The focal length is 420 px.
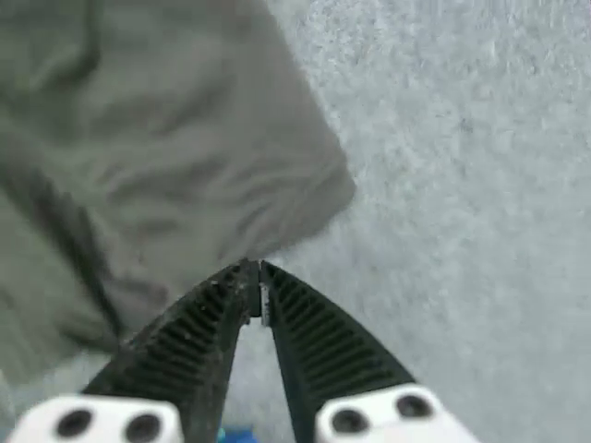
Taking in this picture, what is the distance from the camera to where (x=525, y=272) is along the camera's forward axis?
0.358 meters

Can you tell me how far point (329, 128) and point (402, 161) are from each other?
59 millimetres

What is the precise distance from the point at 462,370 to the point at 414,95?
23.3cm

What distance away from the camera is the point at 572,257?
14.82 inches

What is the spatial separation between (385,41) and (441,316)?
8.23 inches

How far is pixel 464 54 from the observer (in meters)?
0.286

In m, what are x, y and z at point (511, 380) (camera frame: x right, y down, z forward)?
(0.201, 0.151, 0.384)

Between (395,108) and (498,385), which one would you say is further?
(498,385)

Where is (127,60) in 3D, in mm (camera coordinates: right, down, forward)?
(-84, -80, 218)

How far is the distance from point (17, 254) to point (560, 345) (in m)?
0.448

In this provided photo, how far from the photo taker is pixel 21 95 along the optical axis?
20.4cm

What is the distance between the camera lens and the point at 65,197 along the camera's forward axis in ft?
0.716

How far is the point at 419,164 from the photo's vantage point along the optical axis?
0.292 metres

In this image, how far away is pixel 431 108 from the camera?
286 mm

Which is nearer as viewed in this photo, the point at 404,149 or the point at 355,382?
the point at 355,382

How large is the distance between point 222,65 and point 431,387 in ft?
0.966

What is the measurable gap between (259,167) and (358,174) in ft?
0.226

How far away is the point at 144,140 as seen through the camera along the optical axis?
22.6cm

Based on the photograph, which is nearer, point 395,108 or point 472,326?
point 395,108

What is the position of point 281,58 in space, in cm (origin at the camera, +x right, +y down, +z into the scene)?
(-0.6, -9.1, 24.4)

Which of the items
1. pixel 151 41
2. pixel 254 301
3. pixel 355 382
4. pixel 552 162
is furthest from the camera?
pixel 552 162

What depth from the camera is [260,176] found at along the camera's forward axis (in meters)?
0.253

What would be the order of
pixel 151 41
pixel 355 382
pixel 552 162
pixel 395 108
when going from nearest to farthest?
pixel 355 382 < pixel 151 41 < pixel 395 108 < pixel 552 162
